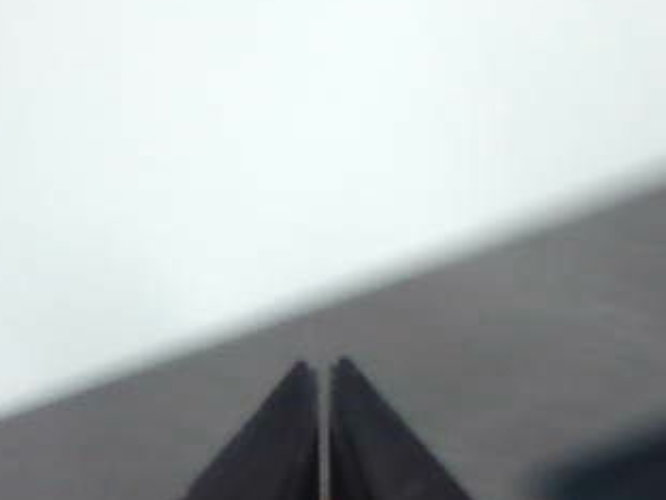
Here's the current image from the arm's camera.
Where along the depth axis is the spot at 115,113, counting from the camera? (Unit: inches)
28.4 inches.
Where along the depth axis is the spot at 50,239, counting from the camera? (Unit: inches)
29.0 inches.
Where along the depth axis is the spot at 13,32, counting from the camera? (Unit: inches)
26.8 inches.
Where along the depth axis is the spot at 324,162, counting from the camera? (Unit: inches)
31.1 inches.
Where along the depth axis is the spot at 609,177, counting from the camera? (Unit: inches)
35.5 inches.
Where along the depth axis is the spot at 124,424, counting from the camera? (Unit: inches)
29.9 inches.
